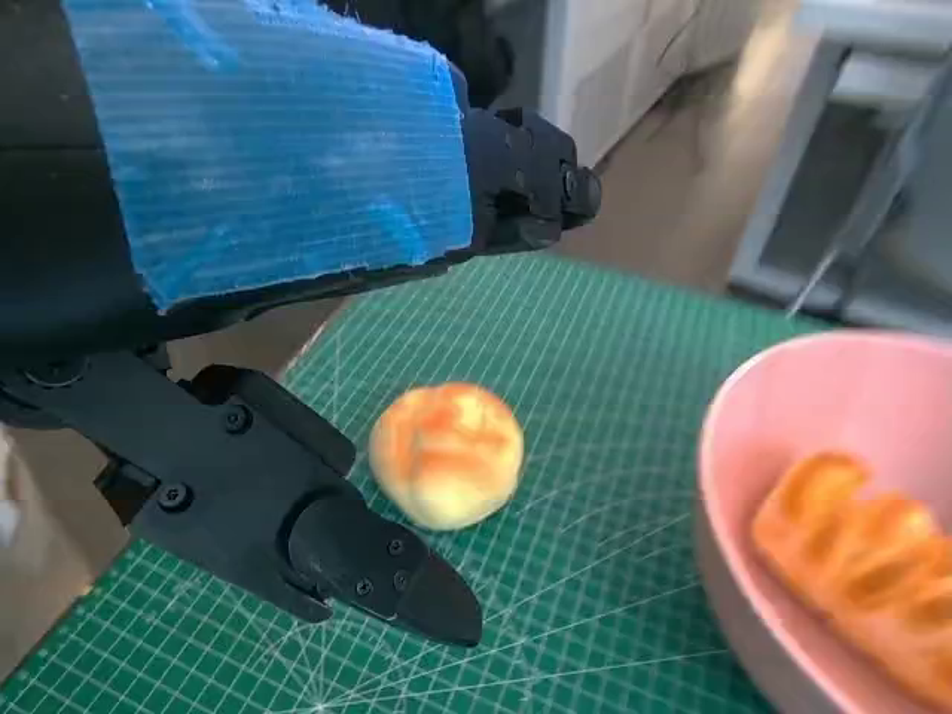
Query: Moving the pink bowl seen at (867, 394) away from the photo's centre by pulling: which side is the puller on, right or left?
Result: right
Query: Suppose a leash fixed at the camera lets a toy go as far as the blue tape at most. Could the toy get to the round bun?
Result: no
